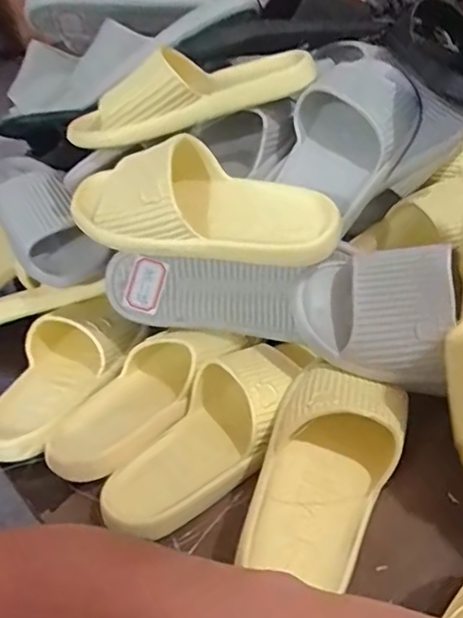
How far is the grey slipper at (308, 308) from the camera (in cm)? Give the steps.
Edges: (112, 306), (456, 306)
Physical span parallel to the image plane ≈ 33.1 cm
Apparent span = 456 − 112 = 344 px
Focal length ≈ 560 px
Distance = focal length × physical span ÷ apparent span = 560 × 33.1 ÷ 344 = 53.9 cm
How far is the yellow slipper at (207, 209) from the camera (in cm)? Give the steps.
Edges: (70, 200), (342, 224)
Physical span parallel to the image plane ≈ 24.8 cm
Apparent span = √((342 − 70)² + (224 − 200)²) = 273 px
Distance = focal length × physical span ÷ apparent span = 560 × 24.8 ÷ 273 = 50.9 cm
